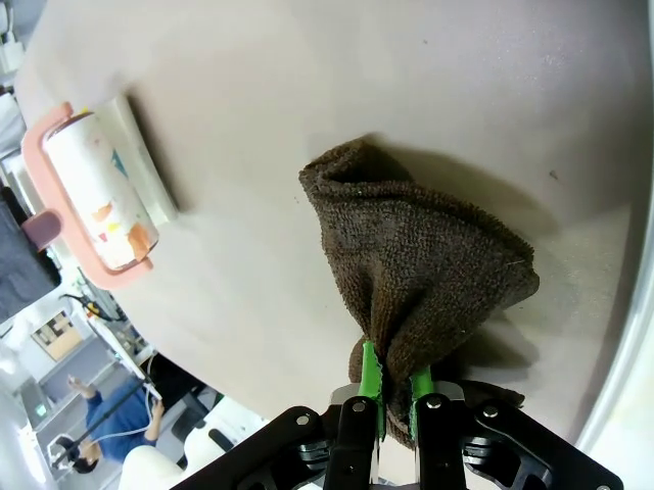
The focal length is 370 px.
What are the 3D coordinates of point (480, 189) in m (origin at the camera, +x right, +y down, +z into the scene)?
(0.058, -0.025, 0.127)

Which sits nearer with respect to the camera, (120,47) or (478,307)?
(478,307)

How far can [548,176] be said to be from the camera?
0.108 meters

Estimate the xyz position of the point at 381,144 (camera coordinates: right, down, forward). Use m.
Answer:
(0.024, -0.044, 0.142)

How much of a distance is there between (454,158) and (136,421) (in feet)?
8.290

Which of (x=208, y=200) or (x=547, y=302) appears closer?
(x=547, y=302)

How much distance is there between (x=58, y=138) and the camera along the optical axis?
178 millimetres

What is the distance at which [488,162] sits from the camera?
0.392 feet

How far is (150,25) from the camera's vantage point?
174 millimetres

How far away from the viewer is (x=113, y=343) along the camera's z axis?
1.955m

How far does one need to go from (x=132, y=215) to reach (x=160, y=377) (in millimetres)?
2196

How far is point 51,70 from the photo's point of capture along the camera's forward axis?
29.5 cm

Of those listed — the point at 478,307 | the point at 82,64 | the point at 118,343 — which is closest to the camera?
the point at 478,307

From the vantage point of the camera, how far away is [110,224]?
0.215 m

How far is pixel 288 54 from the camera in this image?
14.1 centimetres

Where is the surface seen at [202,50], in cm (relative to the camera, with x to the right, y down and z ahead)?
(-6.1, -10.6, 16.5)

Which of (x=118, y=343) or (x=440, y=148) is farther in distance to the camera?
(x=118, y=343)

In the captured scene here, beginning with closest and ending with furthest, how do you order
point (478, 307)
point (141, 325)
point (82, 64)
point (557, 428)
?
point (478, 307) → point (557, 428) → point (82, 64) → point (141, 325)

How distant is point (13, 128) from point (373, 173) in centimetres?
217.3

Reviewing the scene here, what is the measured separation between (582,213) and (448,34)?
7.6 cm

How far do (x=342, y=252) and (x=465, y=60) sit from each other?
0.080 m

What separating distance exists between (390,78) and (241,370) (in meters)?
0.370

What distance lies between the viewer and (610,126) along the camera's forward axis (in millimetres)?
84
